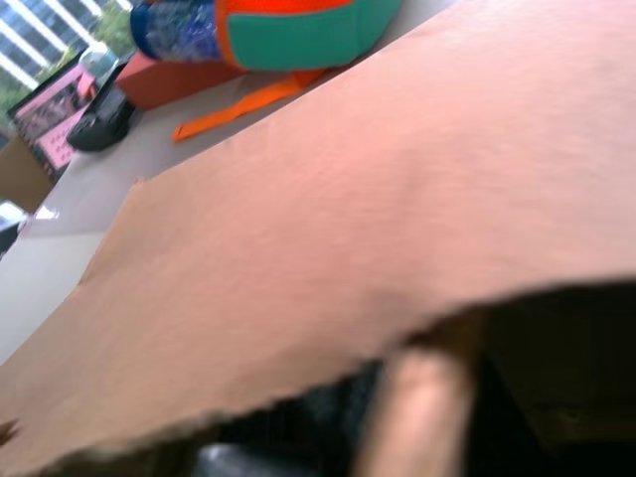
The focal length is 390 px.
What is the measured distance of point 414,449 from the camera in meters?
0.05

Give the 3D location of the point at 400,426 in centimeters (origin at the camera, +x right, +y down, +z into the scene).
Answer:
(1.2, 2.6, 5.4)

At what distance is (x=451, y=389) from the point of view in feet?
0.17

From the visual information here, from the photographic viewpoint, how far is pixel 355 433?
0.06 meters

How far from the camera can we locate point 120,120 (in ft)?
1.68

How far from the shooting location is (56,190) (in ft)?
1.84

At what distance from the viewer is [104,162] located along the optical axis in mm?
512

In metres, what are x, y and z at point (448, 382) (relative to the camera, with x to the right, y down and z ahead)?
(0.018, 0.019, 0.053)

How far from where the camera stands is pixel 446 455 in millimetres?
48

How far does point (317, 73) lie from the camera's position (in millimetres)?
327

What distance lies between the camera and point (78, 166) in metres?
0.57

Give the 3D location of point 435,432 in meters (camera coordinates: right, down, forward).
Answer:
(0.016, 0.025, 0.050)
